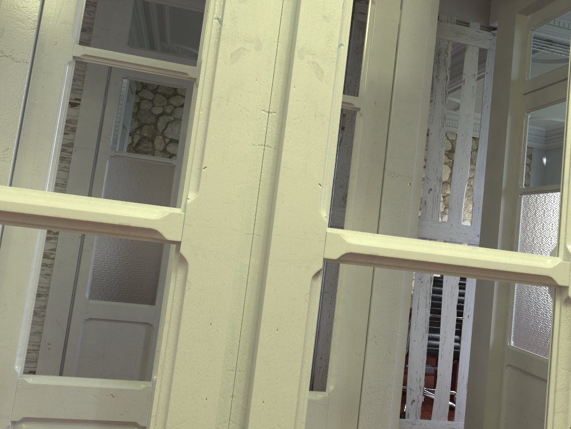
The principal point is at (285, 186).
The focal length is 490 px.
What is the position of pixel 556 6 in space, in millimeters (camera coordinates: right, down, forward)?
(1508, -1000, 2751)

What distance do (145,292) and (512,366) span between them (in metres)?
2.07

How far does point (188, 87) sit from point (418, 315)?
2.01 meters

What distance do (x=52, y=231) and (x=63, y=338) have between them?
0.58 m

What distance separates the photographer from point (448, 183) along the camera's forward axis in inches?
254

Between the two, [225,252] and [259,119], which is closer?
[225,252]

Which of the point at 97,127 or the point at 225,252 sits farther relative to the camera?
the point at 97,127

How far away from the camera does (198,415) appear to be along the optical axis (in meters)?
0.54

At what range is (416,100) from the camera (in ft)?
5.10

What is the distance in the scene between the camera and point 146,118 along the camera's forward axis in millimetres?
2874

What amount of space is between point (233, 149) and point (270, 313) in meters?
0.19

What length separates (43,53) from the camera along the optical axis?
1340mm

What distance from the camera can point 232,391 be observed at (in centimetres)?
57

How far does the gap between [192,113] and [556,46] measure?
7.43 feet

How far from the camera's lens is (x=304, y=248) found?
0.58 meters

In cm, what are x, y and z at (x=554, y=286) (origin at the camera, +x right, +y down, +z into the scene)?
(36, 13, 66)

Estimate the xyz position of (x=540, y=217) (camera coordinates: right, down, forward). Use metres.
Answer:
(1.37, 0.17, 2.66)

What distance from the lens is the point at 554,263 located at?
2.13 feet

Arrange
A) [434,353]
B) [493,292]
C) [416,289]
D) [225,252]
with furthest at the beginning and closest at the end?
[434,353], [416,289], [493,292], [225,252]

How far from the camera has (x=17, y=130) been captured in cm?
130

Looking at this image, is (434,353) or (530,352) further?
(434,353)

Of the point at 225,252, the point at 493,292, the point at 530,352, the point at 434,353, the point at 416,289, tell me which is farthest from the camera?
the point at 434,353

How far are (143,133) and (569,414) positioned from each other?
260 centimetres
